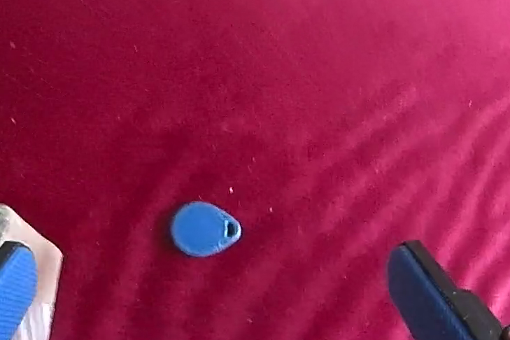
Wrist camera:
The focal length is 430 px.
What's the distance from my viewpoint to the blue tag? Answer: Approx. 206 mm
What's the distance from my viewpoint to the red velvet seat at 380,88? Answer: Approx. 252 mm
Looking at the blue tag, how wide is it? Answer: Approx. 31 mm
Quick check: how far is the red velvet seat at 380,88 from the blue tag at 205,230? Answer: Approx. 138 mm
